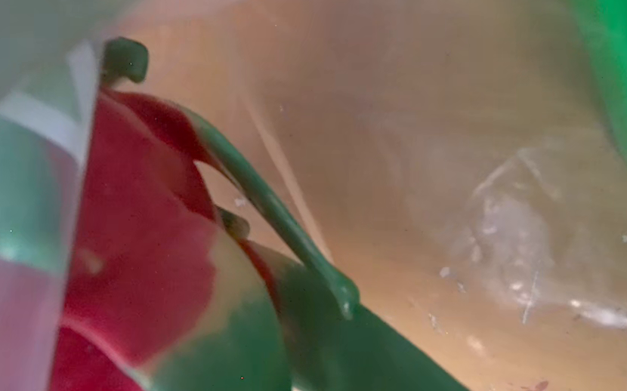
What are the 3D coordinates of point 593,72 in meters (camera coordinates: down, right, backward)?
(-0.059, 0.143, -0.280)

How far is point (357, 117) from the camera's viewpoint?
29.1 cm

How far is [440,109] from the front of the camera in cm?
28.6

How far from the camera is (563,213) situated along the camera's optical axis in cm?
26.9

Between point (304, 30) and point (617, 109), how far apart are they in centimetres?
16.9

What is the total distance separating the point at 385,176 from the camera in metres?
0.28

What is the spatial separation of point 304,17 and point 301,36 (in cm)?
1.1

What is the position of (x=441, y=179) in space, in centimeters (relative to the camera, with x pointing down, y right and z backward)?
(-0.8, 6.6, -27.9)

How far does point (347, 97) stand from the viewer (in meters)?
0.29

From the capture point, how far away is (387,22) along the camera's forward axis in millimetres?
300

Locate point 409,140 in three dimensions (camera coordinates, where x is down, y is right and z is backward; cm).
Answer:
(-2.8, 5.1, -28.5)

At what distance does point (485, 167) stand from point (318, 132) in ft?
0.30

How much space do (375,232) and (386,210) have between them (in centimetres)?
1.2

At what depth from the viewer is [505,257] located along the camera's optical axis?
0.880ft

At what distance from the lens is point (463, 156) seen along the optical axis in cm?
28.0

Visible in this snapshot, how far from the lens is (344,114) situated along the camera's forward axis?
0.29 meters
